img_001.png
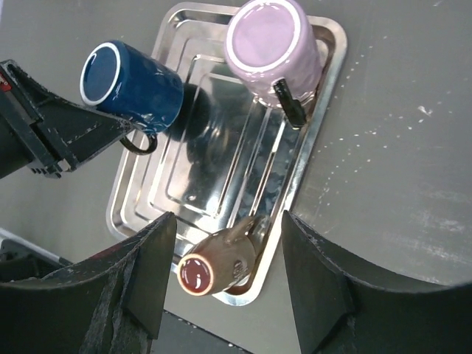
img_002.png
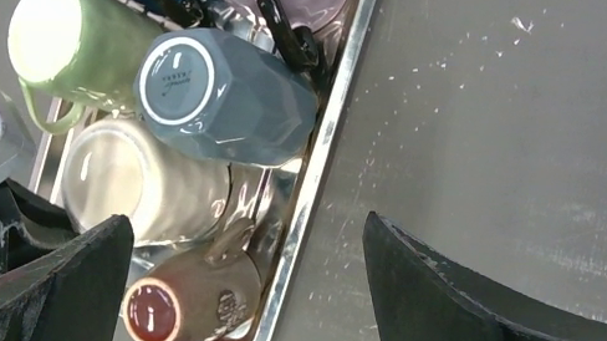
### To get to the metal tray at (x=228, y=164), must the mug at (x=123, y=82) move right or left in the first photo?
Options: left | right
right

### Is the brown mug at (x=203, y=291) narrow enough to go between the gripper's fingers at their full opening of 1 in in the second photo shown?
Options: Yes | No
No

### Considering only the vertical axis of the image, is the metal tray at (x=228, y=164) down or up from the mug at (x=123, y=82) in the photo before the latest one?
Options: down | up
down

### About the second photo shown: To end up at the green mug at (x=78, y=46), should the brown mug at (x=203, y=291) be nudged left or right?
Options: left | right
left

